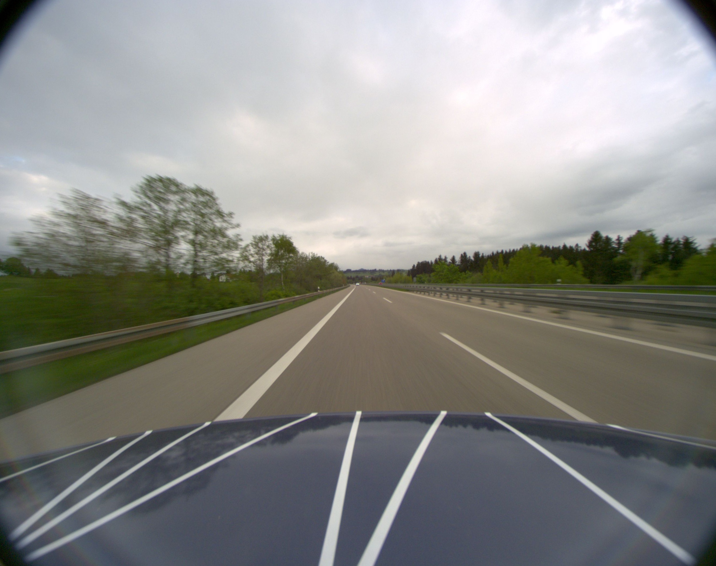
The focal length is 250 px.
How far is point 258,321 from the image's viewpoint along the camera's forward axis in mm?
11821

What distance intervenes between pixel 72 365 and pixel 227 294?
55.6 ft

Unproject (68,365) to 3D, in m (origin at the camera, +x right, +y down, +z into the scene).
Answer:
(-4.95, 1.35, 4.27)

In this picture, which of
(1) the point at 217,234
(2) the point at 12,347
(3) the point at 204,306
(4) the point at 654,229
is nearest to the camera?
(2) the point at 12,347

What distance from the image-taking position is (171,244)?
57.7ft

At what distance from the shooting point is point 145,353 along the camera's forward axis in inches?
242

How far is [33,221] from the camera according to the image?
13621 mm

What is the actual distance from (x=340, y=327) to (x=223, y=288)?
14.6m

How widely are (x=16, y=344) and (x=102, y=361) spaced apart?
21.0ft

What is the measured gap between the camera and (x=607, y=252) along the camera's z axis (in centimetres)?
7472

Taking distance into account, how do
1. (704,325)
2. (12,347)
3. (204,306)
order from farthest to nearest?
(204,306) → (12,347) → (704,325)

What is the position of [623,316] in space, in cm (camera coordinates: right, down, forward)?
(710, 82, 675)

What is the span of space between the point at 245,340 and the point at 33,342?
21.0ft

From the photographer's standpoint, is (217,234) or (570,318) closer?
(570,318)

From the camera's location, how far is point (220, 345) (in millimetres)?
7383

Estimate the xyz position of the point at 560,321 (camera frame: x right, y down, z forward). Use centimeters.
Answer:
(718, 128, 897)

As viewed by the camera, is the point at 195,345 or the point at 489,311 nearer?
the point at 195,345

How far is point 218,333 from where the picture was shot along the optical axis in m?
8.89

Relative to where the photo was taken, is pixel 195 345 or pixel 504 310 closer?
pixel 195 345

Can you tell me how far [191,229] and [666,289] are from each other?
3590 centimetres

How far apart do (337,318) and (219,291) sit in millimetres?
13558

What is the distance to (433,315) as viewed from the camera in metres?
11.8

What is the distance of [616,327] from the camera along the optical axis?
25.8 ft
